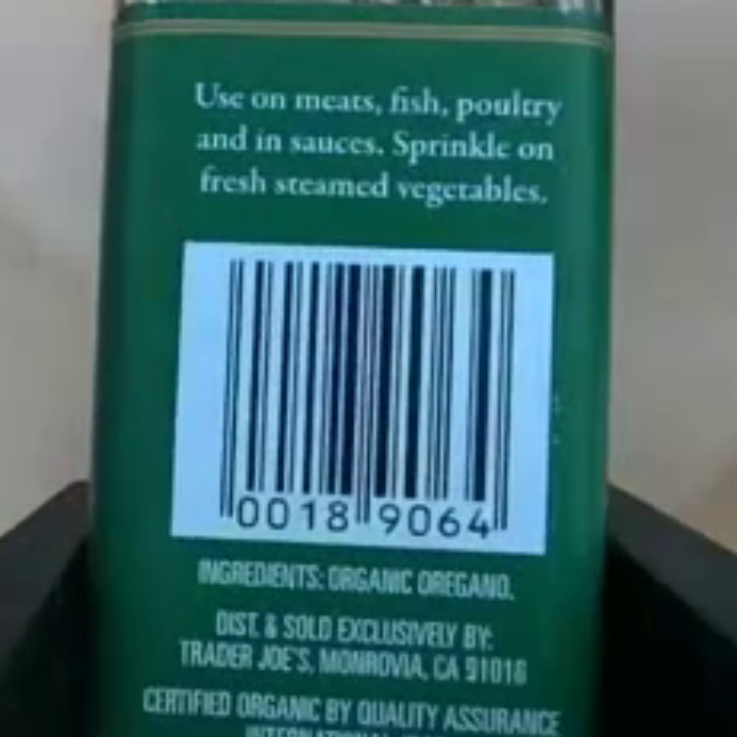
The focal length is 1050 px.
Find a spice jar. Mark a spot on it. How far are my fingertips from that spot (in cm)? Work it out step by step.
Where the fingertips would meet: at (340, 534), depth ≈ 10.9 cm
Spice jar: at (362, 186), depth ≈ 8.1 cm
Ahead = object depth − fingertip depth = 8.1 − 10.9 = -2.8 cm
Right of the fingertips ≈ -0.1 cm
Down from the fingertips ≈ -3.2 cm
Straight-line distance = √(ahead² + right² + down²) = √((-2.8)² + (-0.1)² + (-3.2)²) = 4.3 cm
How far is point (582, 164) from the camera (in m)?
0.081
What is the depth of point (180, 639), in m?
0.080
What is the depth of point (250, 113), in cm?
8.2
